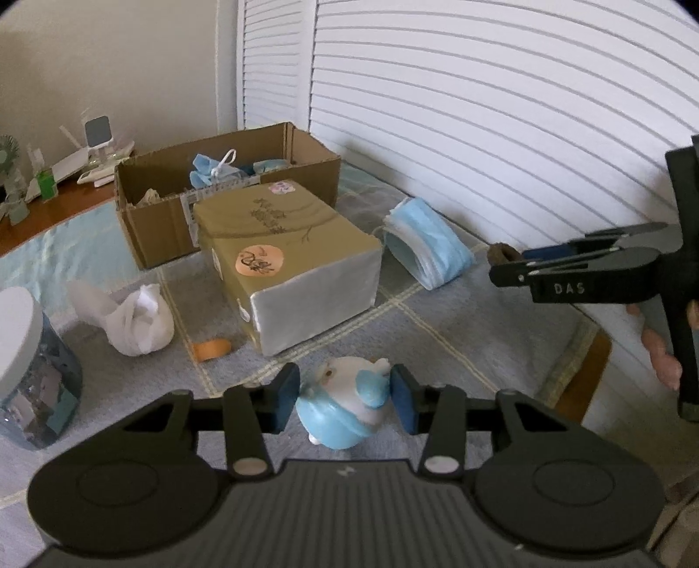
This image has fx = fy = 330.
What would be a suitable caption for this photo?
A black gripper reaches over a cloth-covered table scattered with boxes and small items.
If you stretched a string from the spot at pixel x=303, y=457 straight to the spot at pixel x=248, y=223, how long would it be?
6.2 inches.
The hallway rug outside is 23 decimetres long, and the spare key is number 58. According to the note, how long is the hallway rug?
23 decimetres
Work out how far the spot at pixel x=578, y=355 is from the camera's viewpoint.
8.9 inches.
Of the spot at pixel x=248, y=223 and the grey checked blanket @ x=458, y=314, which one is farther from the camera?
The grey checked blanket @ x=458, y=314.
How far is the grey checked blanket @ x=458, y=314 away from the spot at pixel x=478, y=342?
1.2 inches.
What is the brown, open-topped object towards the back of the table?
a cardboard box
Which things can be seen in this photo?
boxes, face masks, a tablecloth, grippers, a lidded jar, white shutters
